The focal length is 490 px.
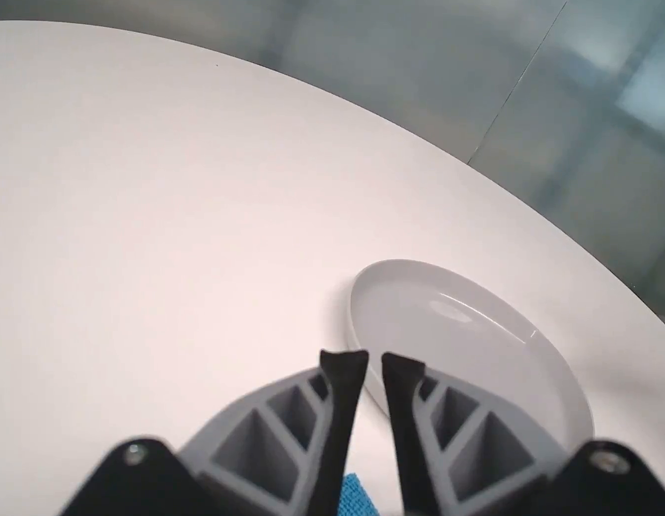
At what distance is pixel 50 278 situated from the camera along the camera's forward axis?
237mm

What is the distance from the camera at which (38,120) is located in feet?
1.121

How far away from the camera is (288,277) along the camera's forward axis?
1.065 ft

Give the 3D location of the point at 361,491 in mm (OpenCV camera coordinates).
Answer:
(11, 96, 197)

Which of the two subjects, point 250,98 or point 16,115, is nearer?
point 16,115

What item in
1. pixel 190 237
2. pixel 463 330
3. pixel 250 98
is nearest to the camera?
pixel 190 237

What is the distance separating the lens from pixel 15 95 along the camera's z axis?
0.353m

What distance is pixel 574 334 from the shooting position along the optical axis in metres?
0.444

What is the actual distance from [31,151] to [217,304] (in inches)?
6.65

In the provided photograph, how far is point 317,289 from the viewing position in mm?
327

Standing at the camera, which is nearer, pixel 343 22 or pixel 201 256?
pixel 201 256

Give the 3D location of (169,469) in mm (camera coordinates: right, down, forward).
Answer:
(-26, 33, 76)

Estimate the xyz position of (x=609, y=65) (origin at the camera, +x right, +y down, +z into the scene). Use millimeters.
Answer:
(597, -416, 946)

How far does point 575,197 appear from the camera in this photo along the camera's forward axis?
1.160m

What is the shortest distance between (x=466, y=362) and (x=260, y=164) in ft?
0.826

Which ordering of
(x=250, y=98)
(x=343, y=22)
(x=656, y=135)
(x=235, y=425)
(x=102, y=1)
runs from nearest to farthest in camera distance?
(x=235, y=425) < (x=250, y=98) < (x=102, y=1) < (x=343, y=22) < (x=656, y=135)

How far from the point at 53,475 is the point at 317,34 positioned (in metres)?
0.813

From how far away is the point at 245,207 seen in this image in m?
0.375

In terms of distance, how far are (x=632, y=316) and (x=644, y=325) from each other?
1.7cm

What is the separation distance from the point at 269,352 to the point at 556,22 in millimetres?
927

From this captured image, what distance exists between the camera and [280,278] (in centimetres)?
32.1

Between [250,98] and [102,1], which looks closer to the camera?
[250,98]

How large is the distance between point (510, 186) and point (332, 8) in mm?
579
